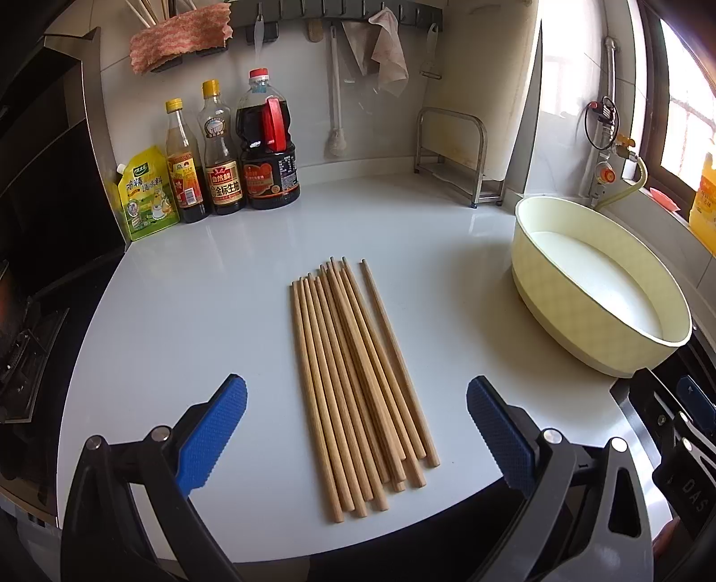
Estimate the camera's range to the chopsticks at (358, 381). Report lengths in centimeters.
approximately 20.9 cm
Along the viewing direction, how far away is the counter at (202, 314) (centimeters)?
approximately 27.1 cm
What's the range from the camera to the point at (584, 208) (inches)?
approximately 12.1 in
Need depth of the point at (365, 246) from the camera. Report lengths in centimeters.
approximately 35.6 cm
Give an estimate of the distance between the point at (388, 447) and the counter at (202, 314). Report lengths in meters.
approximately 0.236 m
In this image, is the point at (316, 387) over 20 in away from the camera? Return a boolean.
false
